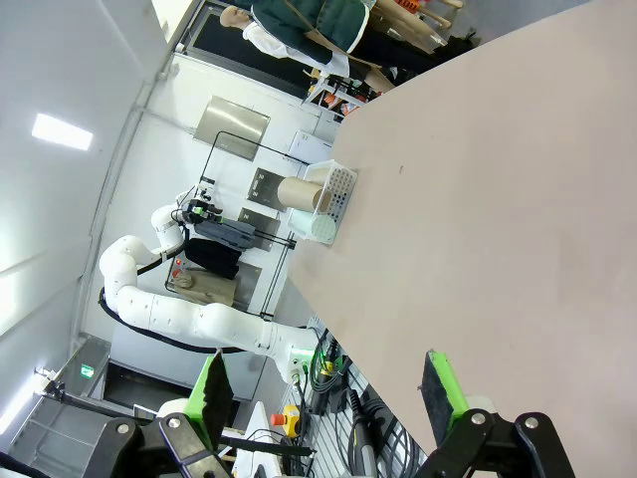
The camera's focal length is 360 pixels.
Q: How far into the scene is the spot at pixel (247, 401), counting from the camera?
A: Approximately 4577 mm.
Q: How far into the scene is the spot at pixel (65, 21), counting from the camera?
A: Approximately 1578 mm.
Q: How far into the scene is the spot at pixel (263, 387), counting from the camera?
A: Approximately 4180 mm.
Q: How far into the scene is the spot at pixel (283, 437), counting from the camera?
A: Approximately 1028 mm.
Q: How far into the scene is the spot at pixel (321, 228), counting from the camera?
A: Approximately 899 mm.
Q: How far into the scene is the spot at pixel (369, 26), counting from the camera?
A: Approximately 1995 mm.
